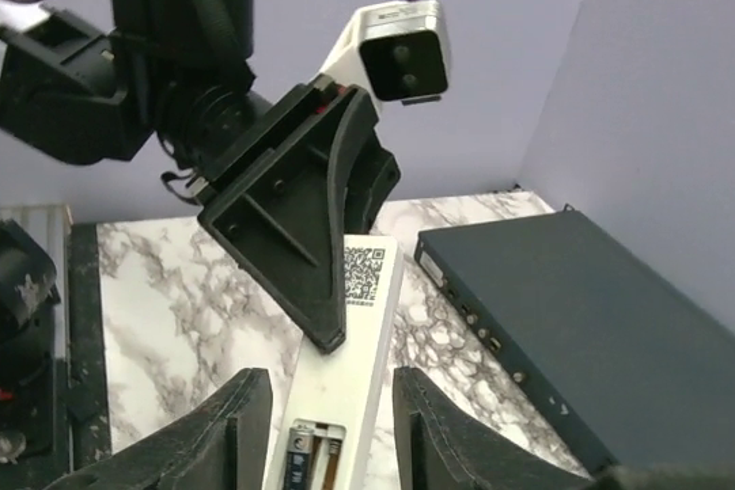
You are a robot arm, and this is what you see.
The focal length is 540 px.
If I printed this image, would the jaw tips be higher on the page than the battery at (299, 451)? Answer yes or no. Yes.
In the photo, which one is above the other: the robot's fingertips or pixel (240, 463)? The robot's fingertips.
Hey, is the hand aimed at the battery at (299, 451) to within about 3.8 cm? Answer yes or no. No.
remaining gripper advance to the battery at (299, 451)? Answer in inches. About 0.5 in.
